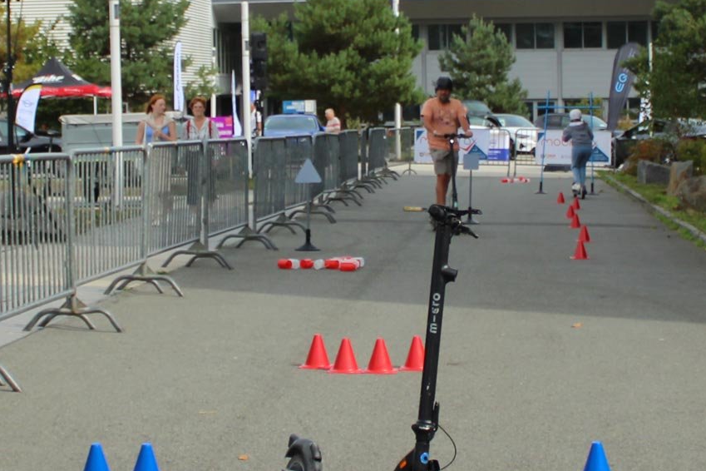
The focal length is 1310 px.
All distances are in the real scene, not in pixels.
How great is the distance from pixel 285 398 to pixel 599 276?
6847 mm

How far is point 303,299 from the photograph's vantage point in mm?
12295

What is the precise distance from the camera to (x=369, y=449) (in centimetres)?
664

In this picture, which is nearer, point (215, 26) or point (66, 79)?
point (66, 79)

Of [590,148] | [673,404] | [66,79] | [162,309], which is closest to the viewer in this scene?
[673,404]

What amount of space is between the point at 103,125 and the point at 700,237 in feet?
50.1

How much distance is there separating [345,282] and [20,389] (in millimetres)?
5796

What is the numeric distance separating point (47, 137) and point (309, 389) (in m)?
29.0

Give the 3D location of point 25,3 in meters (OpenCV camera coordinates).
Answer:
(-15.26, -10.79, 61.74)

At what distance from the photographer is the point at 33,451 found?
6658mm

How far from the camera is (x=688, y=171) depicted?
2437 cm

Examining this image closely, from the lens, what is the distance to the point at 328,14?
5009cm

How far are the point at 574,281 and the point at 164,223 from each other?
168 inches

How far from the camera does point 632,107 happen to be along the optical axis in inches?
2838

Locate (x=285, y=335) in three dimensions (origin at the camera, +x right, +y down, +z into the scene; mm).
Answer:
(-526, 783, 10271)

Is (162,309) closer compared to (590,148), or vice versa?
(162,309)

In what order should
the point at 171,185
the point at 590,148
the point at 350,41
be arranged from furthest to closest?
the point at 350,41, the point at 590,148, the point at 171,185

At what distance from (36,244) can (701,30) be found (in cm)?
2537

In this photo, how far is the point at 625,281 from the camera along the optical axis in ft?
44.6

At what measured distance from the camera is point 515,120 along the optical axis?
53870mm

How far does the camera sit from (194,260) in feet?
48.8

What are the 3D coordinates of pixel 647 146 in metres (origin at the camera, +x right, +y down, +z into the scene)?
(7.41, -2.23, 32.88)
